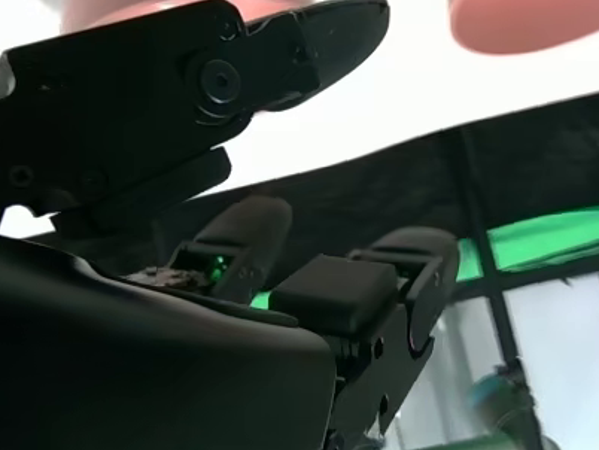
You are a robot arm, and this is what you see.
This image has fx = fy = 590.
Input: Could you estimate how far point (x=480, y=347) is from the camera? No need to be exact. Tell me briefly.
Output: It's 169 cm away.
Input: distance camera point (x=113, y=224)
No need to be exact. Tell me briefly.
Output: It's about 9 cm away.
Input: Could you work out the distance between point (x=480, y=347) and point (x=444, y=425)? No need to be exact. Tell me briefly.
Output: I'd say 26 cm.
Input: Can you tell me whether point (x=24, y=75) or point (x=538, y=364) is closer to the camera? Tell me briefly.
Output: It's point (x=24, y=75).
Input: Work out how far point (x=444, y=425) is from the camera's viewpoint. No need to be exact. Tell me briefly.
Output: Somewhere near 174 cm.
